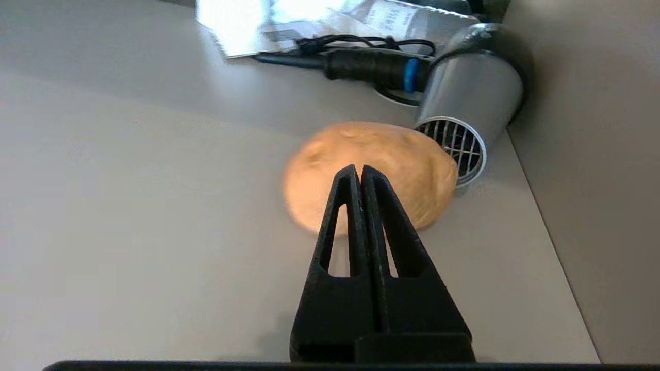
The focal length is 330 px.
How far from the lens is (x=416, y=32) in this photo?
419 mm

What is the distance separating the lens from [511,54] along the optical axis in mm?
265

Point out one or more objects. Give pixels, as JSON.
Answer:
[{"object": "tan potato", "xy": [372, 149]}, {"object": "silver hair dryer", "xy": [467, 102]}, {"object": "side wall", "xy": [593, 155]}]

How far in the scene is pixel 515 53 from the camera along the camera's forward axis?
10.56 inches

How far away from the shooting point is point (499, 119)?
0.806 feet

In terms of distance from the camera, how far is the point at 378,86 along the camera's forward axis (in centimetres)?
35.7
